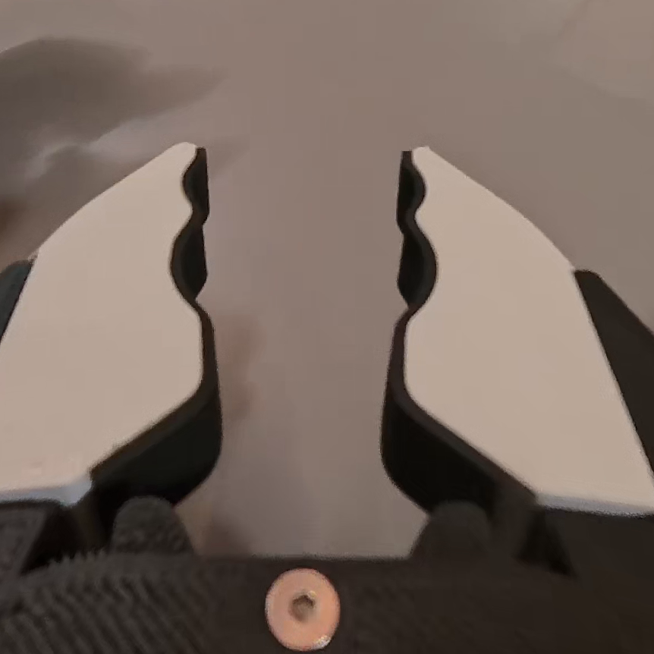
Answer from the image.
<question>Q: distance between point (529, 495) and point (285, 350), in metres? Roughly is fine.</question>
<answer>0.14 m</answer>
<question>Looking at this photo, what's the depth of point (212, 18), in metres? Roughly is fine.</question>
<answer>0.29 m</answer>
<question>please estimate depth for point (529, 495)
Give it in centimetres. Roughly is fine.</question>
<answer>7 cm</answer>
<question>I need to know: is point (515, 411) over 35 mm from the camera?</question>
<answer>yes</answer>
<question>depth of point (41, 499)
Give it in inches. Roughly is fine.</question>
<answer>3 in</answer>
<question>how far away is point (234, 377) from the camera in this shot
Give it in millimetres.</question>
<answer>201 mm</answer>
